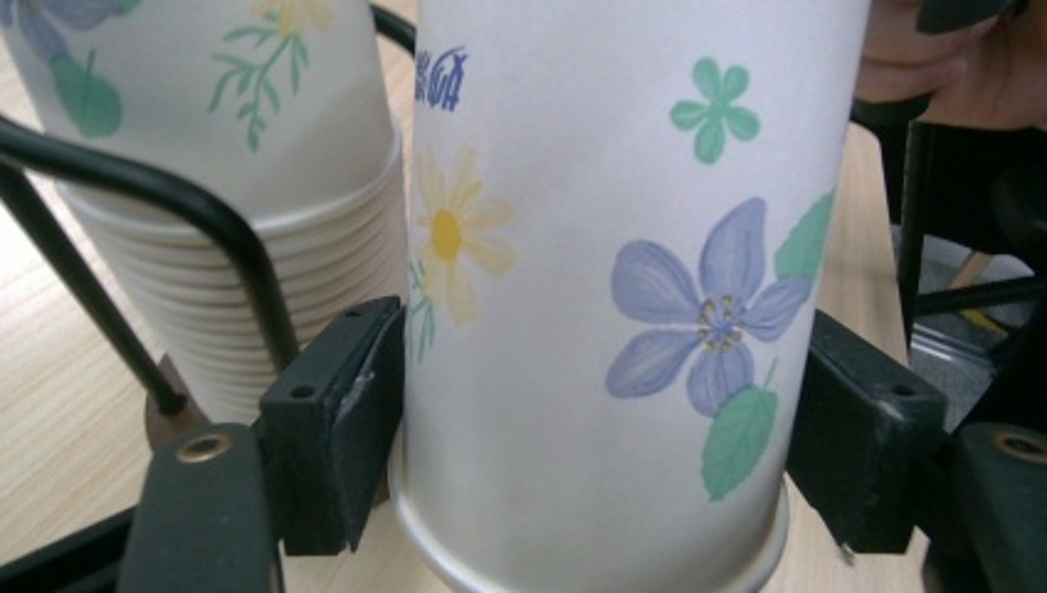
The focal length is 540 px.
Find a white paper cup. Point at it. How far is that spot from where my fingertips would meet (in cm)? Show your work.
Where the fingertips would meet: pixel (569, 332), depth ~ 11.4 cm
White paper cup: pixel (630, 129), depth ~ 4.6 cm
Forward = object depth - fingertip depth = 4.6 - 11.4 = -6.8 cm
Right of the fingertips ~ 0.0 cm
Down from the fingertips ~ -2.2 cm
Distance = sqrt(forward**2 + right**2 + down**2) = sqrt((-6.8)**2 + 0.0**2 + (-2.2)**2) = 7.1 cm
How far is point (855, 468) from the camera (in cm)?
6.1
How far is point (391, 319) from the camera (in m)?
0.08
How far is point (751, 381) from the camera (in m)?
0.05
